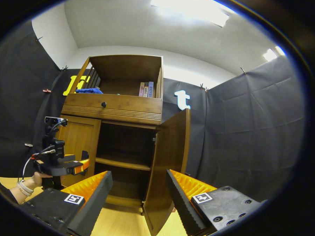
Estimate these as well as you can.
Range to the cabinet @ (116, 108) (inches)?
19.8 inches.
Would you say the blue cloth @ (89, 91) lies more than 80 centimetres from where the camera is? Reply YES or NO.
NO.
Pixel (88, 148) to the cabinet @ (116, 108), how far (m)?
0.262 metres.
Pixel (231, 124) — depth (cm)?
87.2 centimetres.
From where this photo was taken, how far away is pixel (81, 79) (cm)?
95.2 centimetres.
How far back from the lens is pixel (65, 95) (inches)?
33.3 inches.
